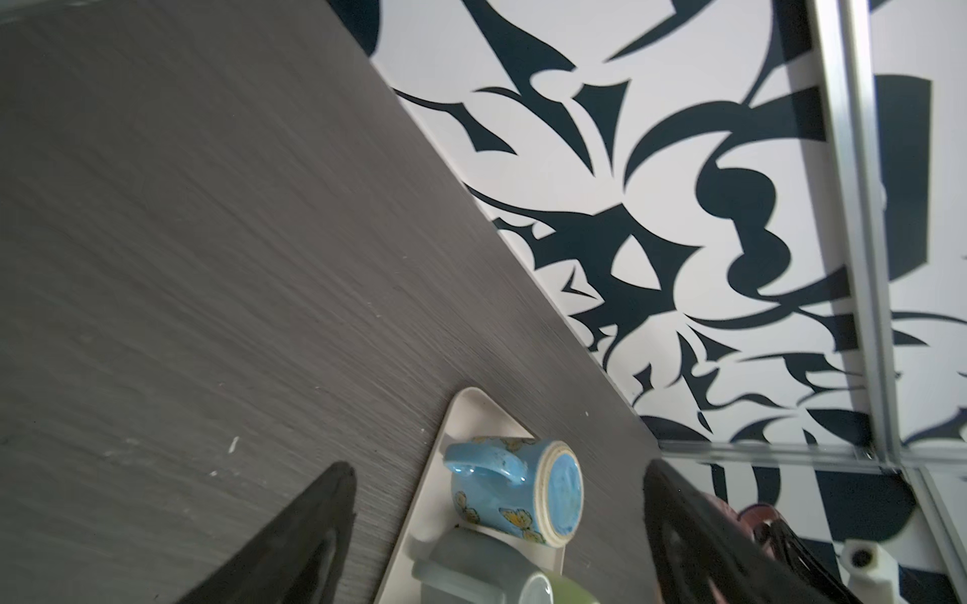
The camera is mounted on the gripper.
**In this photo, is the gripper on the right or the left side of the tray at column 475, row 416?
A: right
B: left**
A: right

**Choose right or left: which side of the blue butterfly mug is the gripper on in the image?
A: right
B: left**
B: left

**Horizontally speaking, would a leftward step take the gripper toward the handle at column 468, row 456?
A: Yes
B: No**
A: Yes

